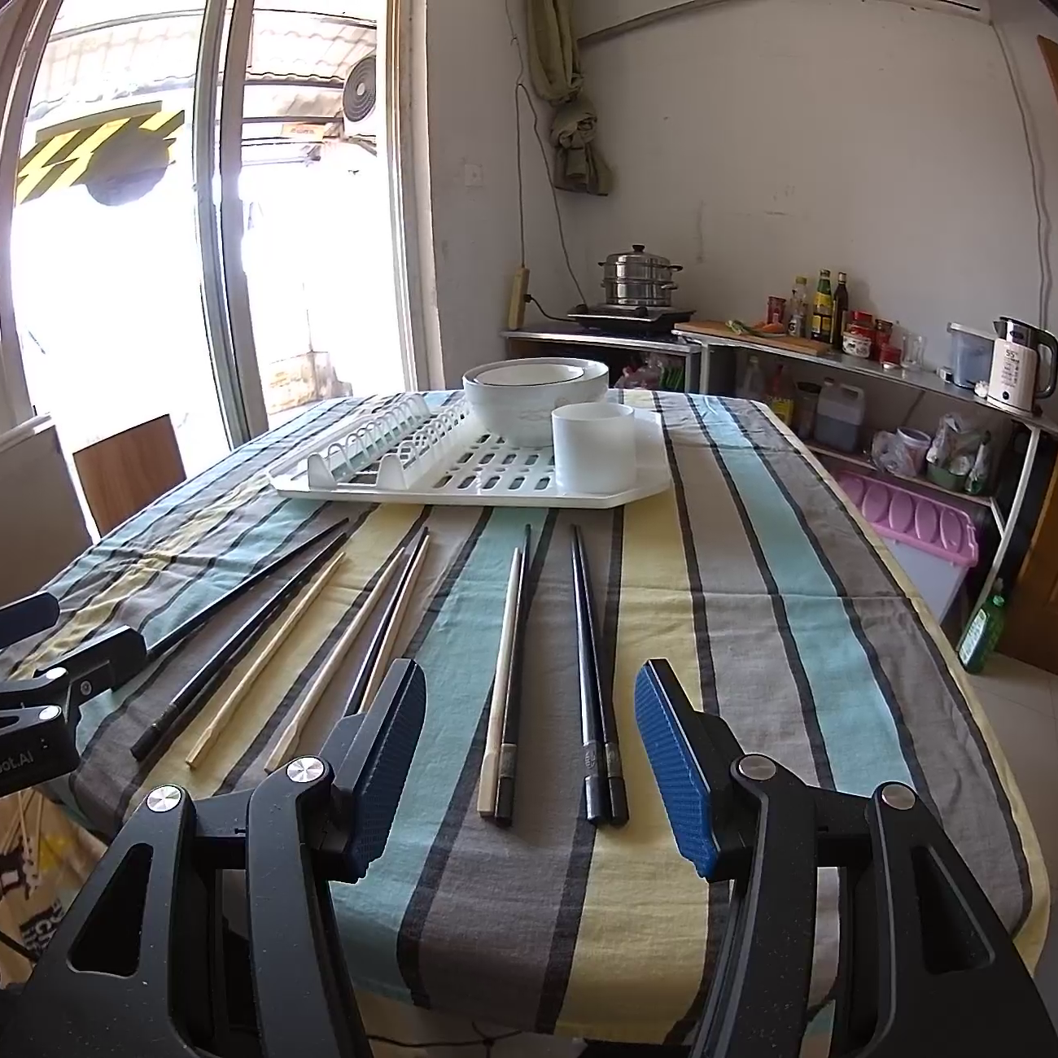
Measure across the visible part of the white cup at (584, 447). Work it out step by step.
Actual size ≈ 6.6 cm
Endpoints: (553, 449), (636, 446)
Size in the image = √((636 - 553)² + (449 - 446)²) = 83 px
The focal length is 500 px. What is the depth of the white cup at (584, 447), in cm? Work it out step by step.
Distance = focal length · actual size / size in the image = 500 · 6.6 / 83 = 39.8 cm
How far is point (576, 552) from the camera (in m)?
0.34
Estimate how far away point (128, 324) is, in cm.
90.4
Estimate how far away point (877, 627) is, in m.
0.25
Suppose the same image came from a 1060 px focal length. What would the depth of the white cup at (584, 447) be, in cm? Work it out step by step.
Distance = focal length · actual size / size in the image = 1060 · 6.6 / 83 = 84.3 cm
